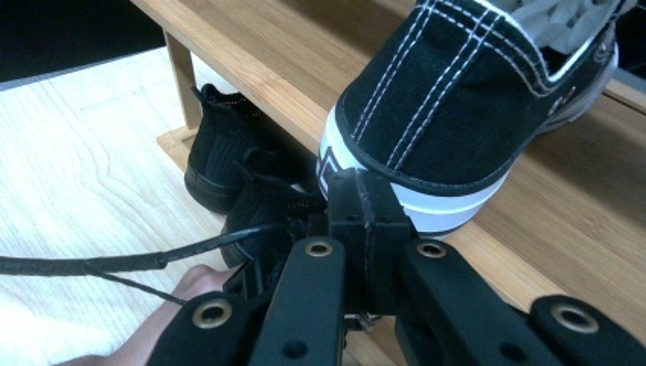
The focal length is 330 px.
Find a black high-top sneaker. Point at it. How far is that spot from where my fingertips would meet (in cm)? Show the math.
Where the fingertips would meet: pixel (348, 202), depth ≈ 11.2 cm
Black high-top sneaker: pixel (489, 70), depth ≈ 10.6 cm
Forward = object depth - fingertip depth = 10.6 - 11.2 = -0.6 cm
Right of the fingertips ≈ 4.5 cm
Down from the fingertips ≈ -4.2 cm
Distance = sqrt(forward^2 + right^2 + down^2) = sqrt((-0.6)^2 + 4.5^2 + (-4.2)^2) = 6.2 cm
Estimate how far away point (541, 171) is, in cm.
17.4
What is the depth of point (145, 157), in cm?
37.3
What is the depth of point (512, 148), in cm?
12.3
